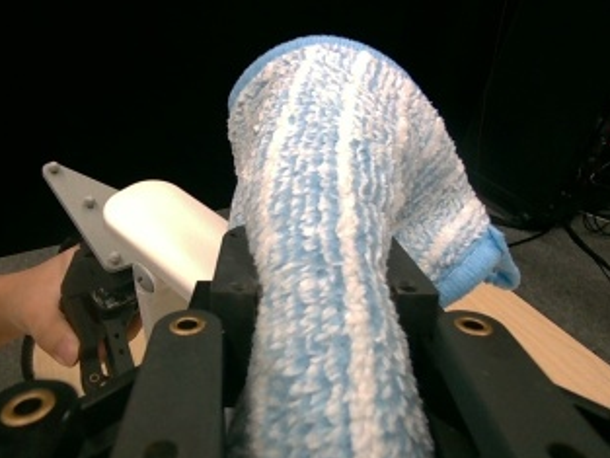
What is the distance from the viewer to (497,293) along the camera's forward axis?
2.003 ft

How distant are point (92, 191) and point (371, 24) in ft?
4.658

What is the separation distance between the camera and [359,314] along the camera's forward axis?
6.8cm

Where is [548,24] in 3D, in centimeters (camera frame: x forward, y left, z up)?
(148.4, -80.8, 68.3)

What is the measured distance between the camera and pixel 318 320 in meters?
0.068

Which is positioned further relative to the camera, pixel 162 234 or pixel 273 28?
pixel 273 28

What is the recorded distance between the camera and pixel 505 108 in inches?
66.39

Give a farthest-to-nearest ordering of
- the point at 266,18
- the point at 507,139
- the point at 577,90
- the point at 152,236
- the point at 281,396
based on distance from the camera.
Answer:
the point at 507,139, the point at 577,90, the point at 266,18, the point at 152,236, the point at 281,396

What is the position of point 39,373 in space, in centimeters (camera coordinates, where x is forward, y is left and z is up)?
(44.2, 29.3, -16.0)

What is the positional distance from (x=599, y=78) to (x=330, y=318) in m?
1.793

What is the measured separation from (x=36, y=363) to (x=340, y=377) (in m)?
0.513

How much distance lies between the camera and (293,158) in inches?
3.46

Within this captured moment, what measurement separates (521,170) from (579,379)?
1432 mm

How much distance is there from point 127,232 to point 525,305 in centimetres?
57.5

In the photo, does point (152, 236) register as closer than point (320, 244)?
No

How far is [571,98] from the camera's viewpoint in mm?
1556

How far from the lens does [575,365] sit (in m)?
0.524

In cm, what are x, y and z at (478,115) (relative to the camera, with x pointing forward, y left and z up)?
(176.0, -68.9, 45.3)

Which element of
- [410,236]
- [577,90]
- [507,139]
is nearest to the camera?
[410,236]

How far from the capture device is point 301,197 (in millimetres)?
83

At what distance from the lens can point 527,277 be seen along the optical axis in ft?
5.326

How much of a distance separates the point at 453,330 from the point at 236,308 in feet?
0.120

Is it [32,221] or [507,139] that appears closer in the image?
[32,221]
